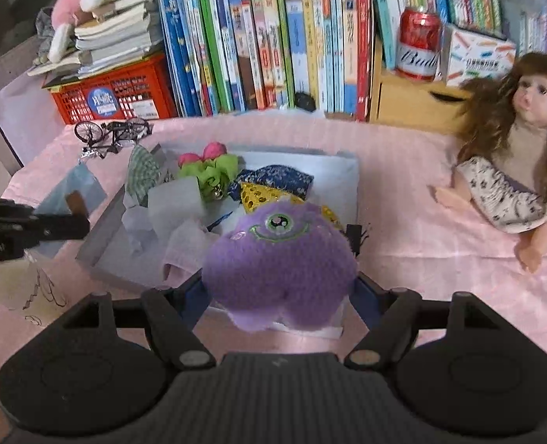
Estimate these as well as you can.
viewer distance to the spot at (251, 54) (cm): 44.3
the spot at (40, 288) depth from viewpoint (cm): 23.0
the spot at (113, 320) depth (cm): 7.1
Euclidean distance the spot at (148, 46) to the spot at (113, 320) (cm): 49.2
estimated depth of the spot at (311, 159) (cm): 37.1
